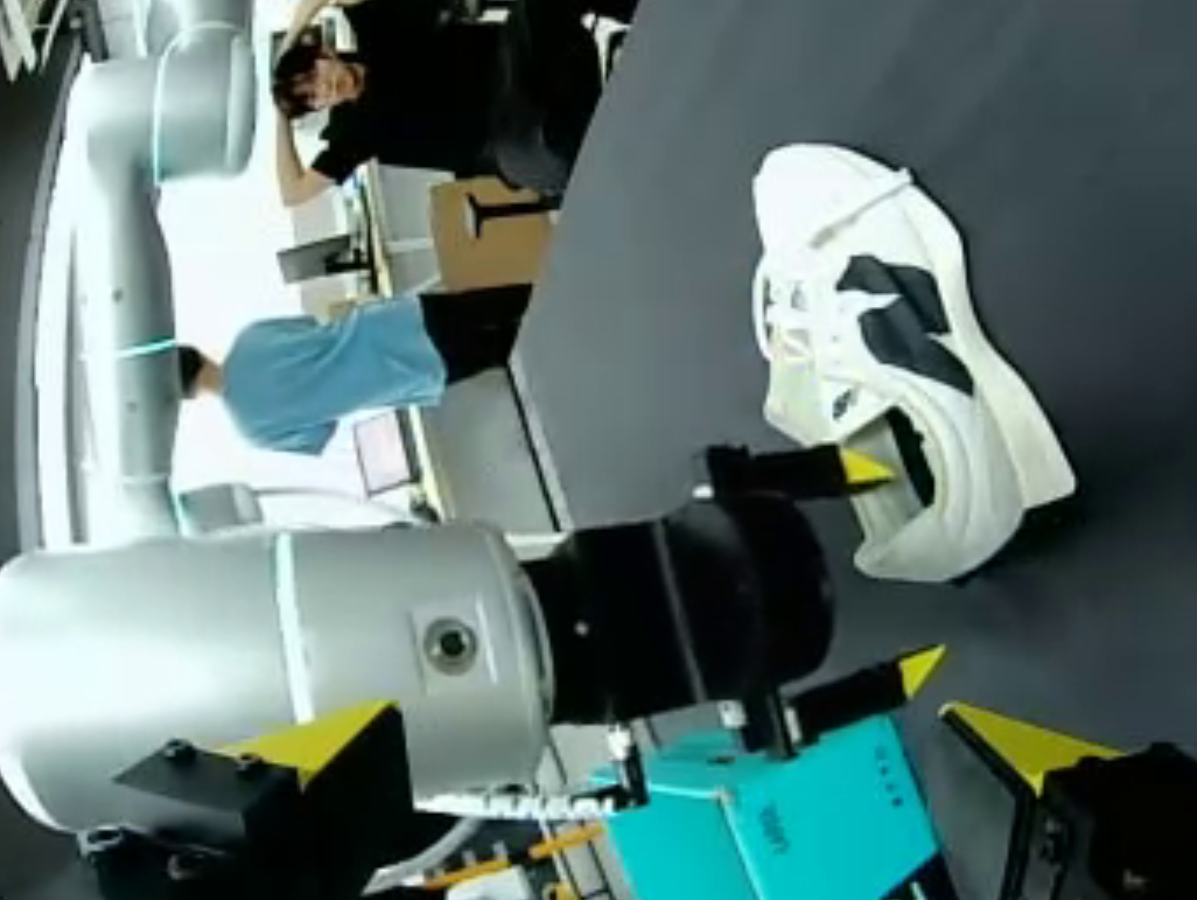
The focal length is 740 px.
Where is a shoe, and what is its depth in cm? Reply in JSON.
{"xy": [876, 348], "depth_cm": 36.7}
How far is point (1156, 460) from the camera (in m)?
0.307
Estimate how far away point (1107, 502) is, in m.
0.337
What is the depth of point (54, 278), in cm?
271.8
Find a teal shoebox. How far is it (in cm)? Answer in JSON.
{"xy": [792, 877], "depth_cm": 45.4}
